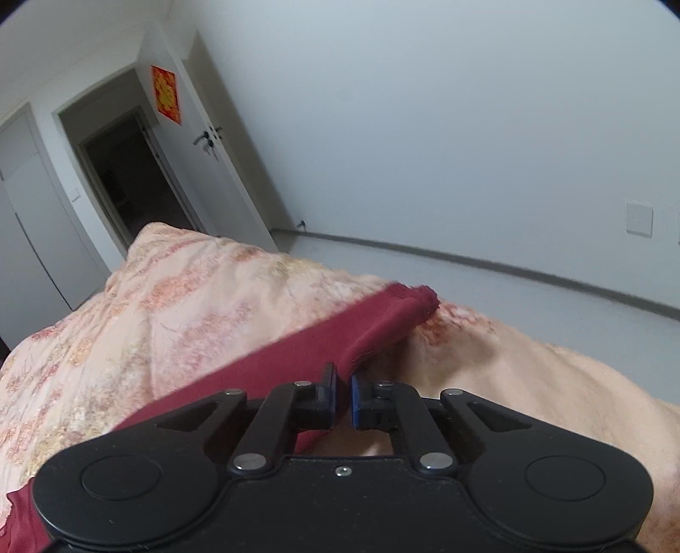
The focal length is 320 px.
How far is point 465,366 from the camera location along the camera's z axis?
175mm

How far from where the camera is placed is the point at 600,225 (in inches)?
30.64

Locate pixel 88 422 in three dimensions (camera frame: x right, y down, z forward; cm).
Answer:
(-30.5, 15.4, 26.2)

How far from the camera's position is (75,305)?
6.295ft

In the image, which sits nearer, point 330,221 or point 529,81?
point 529,81

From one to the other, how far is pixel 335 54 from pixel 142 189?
10.820 ft

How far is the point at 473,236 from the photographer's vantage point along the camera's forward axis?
1260 millimetres

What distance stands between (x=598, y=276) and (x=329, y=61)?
4.639 feet

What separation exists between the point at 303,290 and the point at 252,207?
72.87 inches

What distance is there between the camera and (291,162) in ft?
6.165

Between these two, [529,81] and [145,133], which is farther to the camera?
[145,133]

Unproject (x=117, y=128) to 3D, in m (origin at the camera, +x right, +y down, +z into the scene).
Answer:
(-2.796, -2.027, 2.766)

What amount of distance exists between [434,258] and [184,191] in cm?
327.1

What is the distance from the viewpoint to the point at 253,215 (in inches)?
79.41

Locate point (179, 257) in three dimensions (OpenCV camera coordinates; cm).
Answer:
(-33.9, -7.2, 58.8)

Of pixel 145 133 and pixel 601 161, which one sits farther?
pixel 145 133

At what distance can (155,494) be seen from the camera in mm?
40

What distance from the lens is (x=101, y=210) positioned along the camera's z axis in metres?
1.957

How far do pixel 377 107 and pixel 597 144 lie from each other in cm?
87.5

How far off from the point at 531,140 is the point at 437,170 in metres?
0.438

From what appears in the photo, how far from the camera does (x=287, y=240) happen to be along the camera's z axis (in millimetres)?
2469

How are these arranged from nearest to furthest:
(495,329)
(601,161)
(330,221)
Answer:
(495,329) < (601,161) < (330,221)

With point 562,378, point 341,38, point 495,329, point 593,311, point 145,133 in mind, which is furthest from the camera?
point 145,133
